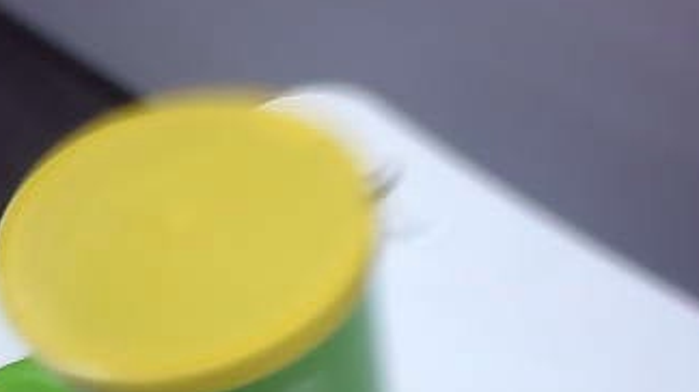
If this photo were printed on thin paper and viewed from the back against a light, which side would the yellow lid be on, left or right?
right

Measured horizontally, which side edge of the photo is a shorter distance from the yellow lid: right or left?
left

